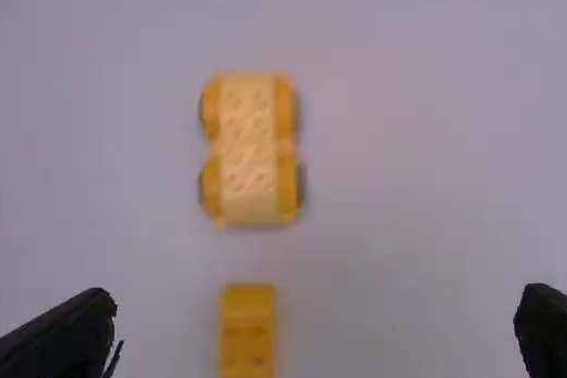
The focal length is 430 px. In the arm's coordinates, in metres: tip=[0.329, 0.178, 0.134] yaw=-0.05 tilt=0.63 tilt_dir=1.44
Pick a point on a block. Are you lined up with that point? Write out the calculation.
Block: at (247, 362)
Where the gripper would land if it went straight down: (303, 259)
Error right in the image: about -0.031 m
Error up in the image: about -0.054 m
Image right, in the arm's axes = (cos(yaw), sin(yaw)) = (cos(-0.05), sin(-0.05)) = (0.999, -0.050)
Image up, in the arm's axes = (-sin(yaw), cos(yaw)) = (0.050, 0.999)
Move = error right * image right + error up * image up = -0.031 * (0.999, -0.050) + (-0.054) * (0.050, 0.999) = (-0.034, -0.052) m
New position = tip + move = (0.329, 0.178) + (-0.034, -0.052) = (0.295, 0.126) m
Length of the move = sqrt((-0.034)^2 + (-0.052)^2) = 0.062 m
Lined up (within 0.02 m)? 0.062 >= 0.02, so no
